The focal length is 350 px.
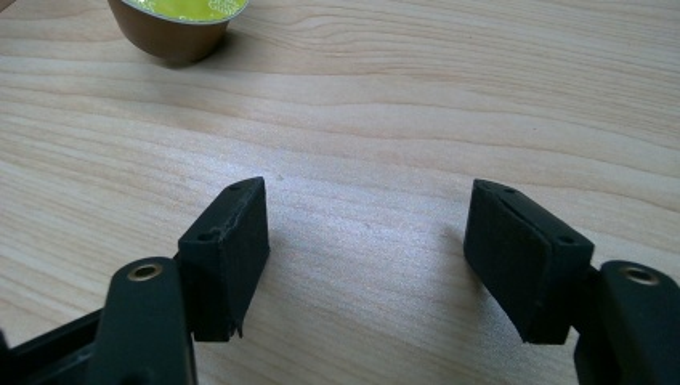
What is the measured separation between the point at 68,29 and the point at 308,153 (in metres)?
0.131

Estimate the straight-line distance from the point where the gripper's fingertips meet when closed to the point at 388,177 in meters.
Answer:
0.016

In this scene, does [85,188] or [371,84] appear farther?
[371,84]

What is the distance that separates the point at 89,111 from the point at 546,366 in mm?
174

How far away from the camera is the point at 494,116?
13.2 cm

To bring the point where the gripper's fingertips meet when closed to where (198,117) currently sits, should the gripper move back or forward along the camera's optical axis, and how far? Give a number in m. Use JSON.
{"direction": "forward", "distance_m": 0.019}

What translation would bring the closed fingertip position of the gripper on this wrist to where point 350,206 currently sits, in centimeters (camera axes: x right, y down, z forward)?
(-0.5, -0.2, 0.1)

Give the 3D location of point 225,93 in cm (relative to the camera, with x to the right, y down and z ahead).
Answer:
(-4.5, -3.9, 13.7)

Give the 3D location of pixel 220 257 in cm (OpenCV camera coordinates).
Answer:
(-2.2, 1.2, 6.3)

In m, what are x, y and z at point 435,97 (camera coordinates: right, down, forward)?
(0.038, -0.037, 0.137)

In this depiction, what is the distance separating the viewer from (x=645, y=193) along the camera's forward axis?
0.116 meters

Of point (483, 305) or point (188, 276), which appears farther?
point (483, 305)

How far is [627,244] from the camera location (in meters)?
0.108

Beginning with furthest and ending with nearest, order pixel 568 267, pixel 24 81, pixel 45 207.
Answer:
pixel 24 81
pixel 45 207
pixel 568 267

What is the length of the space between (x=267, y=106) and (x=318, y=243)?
59 millimetres

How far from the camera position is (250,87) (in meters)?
0.139

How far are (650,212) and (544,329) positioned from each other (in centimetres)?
8.1

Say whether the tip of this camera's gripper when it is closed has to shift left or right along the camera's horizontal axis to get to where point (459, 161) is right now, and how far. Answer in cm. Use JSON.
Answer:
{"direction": "right", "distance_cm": 3.3}

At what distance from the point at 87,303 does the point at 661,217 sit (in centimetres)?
17.8

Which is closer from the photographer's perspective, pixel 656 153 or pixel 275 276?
pixel 275 276

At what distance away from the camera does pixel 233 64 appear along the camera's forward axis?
0.145 meters

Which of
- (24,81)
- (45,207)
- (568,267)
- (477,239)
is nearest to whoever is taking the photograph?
(568,267)

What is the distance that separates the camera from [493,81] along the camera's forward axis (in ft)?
0.463

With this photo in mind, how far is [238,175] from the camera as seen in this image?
11.9 centimetres

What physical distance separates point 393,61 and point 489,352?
11.3cm

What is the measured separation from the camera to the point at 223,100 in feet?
0.445

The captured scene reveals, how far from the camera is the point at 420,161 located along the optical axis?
12.2 centimetres
